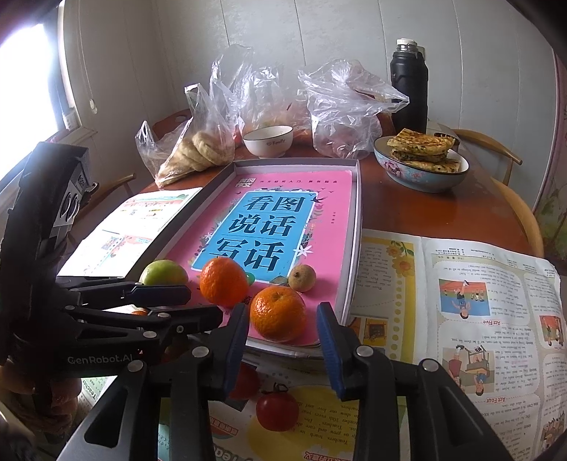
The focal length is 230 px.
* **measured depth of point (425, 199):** 30cm
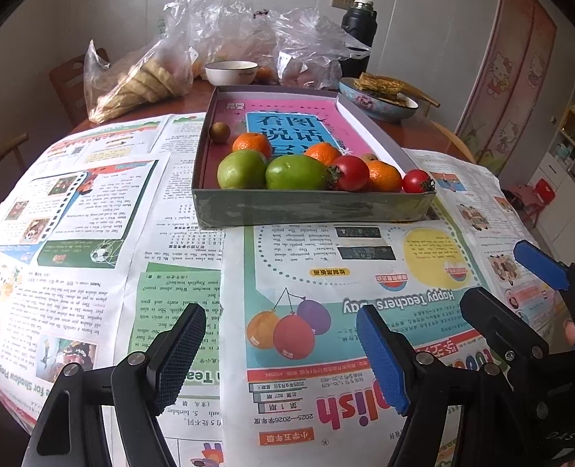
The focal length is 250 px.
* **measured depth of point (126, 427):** 4cm
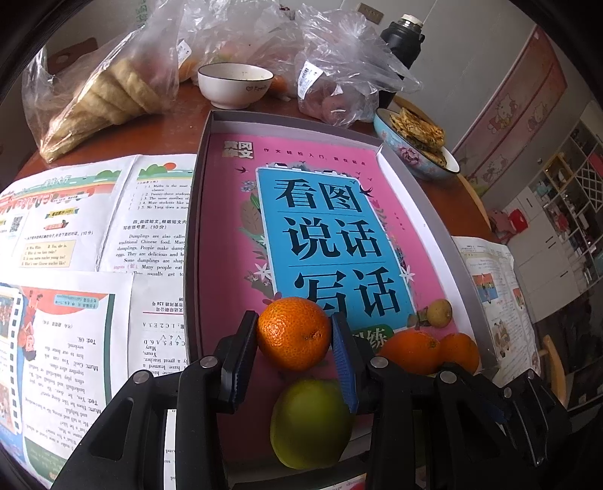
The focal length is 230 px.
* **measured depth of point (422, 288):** 19cm
